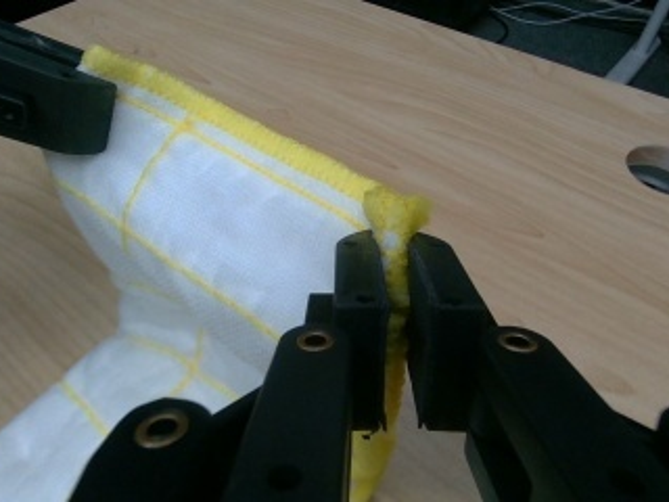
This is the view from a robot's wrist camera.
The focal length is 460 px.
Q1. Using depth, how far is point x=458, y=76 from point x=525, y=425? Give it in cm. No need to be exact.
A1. 36 centimetres

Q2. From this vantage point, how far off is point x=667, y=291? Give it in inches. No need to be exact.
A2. 9 inches

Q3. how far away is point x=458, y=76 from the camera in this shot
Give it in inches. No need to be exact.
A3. 14 inches

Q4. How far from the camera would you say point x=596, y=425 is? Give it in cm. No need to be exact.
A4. 5 centimetres

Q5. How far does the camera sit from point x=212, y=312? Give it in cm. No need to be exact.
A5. 11 centimetres

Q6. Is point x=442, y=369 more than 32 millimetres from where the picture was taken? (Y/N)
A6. Y

